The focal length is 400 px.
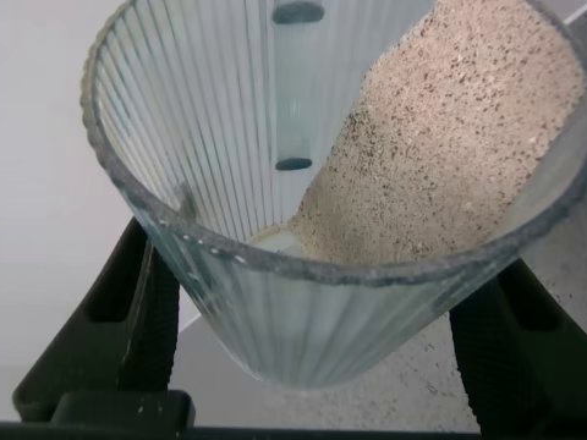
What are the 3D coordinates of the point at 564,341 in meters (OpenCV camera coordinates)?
(0.051, 0.023, 0.077)

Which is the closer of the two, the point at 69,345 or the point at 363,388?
the point at 69,345

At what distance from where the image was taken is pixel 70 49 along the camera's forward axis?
32.0 cm

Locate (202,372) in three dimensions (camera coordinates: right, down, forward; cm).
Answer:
(-17.2, 28.8, 73.8)

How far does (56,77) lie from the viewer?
0.335m

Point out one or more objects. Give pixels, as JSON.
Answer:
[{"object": "clear ribbed cup", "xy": [256, 146]}]

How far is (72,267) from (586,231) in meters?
0.565

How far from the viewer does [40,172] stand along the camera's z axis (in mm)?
409

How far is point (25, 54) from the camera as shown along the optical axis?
12.51 inches

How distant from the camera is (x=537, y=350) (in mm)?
76

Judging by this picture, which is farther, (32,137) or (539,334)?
(32,137)

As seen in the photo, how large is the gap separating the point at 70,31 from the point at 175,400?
1.144ft

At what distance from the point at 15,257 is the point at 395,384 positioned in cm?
49.1

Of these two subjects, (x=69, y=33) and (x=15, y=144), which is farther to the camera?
(x=15, y=144)

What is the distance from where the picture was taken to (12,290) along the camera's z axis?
55.0cm

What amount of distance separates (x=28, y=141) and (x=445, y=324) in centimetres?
41.7

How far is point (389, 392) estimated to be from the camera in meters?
0.338

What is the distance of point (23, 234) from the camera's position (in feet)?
1.546
